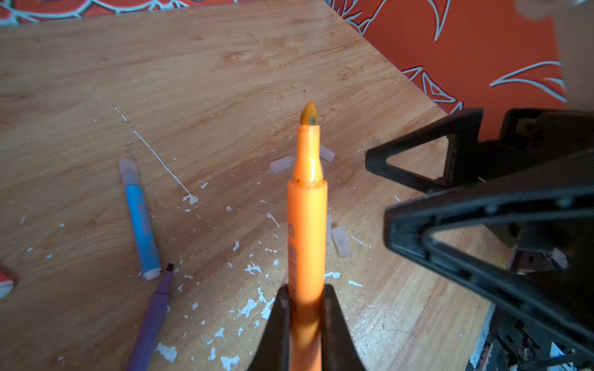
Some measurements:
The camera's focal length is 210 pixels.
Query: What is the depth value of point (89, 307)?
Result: About 18.9 centimeters from the camera.
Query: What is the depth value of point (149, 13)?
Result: About 38.7 centimeters from the camera.
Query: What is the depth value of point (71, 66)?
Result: About 29.5 centimeters from the camera.
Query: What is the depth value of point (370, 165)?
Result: About 16.0 centimeters from the camera.
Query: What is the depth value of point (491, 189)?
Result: About 6.7 centimeters from the camera.
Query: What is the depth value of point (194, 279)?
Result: About 21.8 centimeters from the camera.
